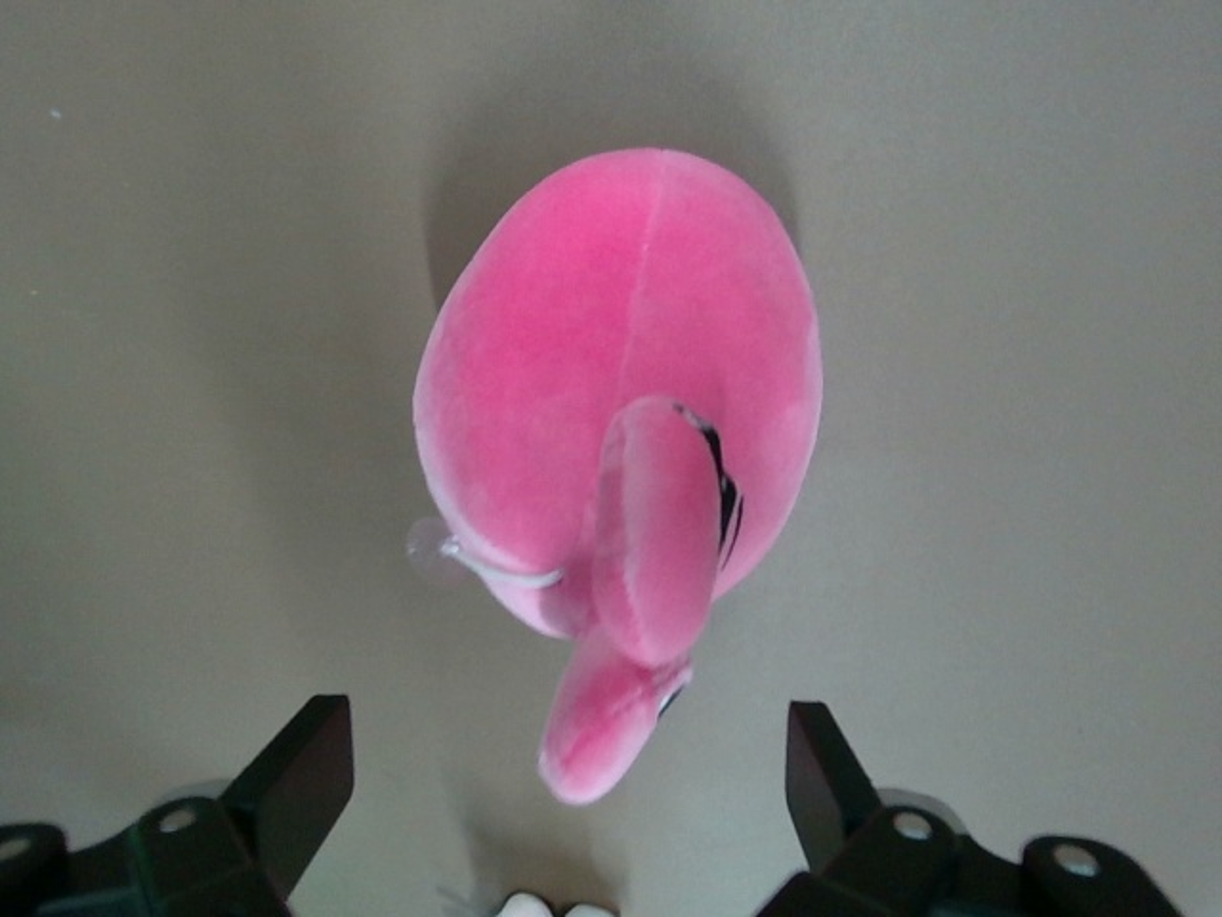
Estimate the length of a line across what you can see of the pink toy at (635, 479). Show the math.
Real size ≈ 13.0 cm
Edge pixels: (427, 352), (761, 557)
Size in the image = √((761 - 427)² + (557 - 352)²) = 392 px
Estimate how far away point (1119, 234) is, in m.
0.277
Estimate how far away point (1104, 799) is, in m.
0.428
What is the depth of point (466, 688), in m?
0.451
